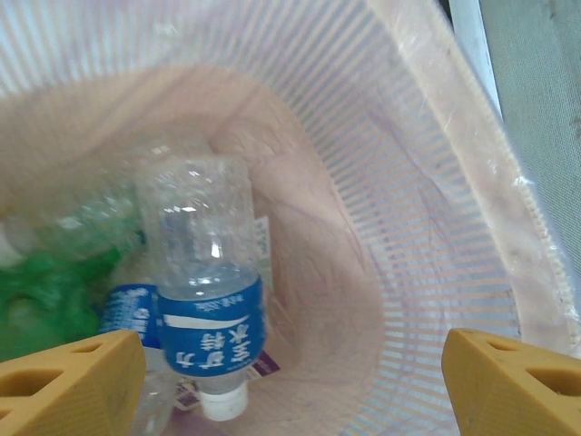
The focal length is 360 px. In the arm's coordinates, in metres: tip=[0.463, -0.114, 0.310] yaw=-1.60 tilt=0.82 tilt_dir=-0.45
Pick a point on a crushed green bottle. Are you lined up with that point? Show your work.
Crushed green bottle: pixel (41, 304)
Where the gripper would land if it went straight down: (209, 332)
Gap right in the image ≈ -0.088 m
Gap up in the image ≈ 0.015 m
Image right, in the arm's axes = (cos(yaw), sin(yaw)) = (cos(-1.60), sin(-1.60)) = (-0.029, -1.000)
Image up, in the arm's axes = (-sin(yaw), cos(yaw)) = (1.000, -0.029)
Move = gap right × image right + gap up × image up = -0.088 × (-0.029, -1.000) + 0.015 × (1.000, -0.029) = (0.018, 0.088) m
Goal = tip + move = (0.463, -0.114) + (0.018, 0.088) = (0.481, -0.026) m
Distance to move = √(0.018² + 0.088²) = 0.090 m
Lined up (within 0.02 m)? 0.090 ≥ 0.02, so no
